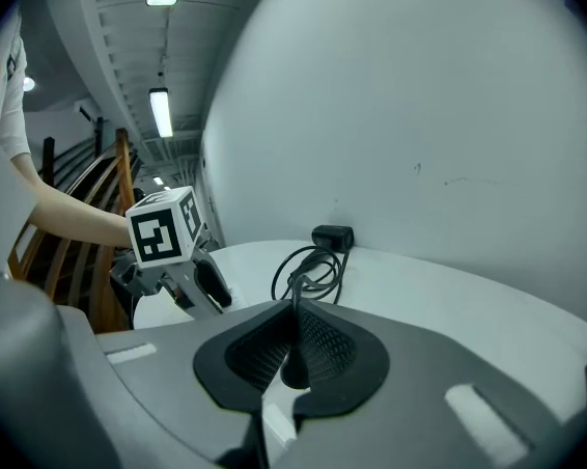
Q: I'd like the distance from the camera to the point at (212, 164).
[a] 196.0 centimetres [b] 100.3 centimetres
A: a
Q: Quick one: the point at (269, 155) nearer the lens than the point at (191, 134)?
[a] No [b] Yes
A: b
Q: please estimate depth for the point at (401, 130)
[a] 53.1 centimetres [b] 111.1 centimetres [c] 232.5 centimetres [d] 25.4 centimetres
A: d
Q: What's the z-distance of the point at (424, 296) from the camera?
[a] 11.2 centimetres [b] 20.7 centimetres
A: b
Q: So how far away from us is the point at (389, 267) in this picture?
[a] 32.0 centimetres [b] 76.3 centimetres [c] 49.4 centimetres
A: a
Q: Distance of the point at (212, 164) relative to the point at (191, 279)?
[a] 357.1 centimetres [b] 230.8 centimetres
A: b
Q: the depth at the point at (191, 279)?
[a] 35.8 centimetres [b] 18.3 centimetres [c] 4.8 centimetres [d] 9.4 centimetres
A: b
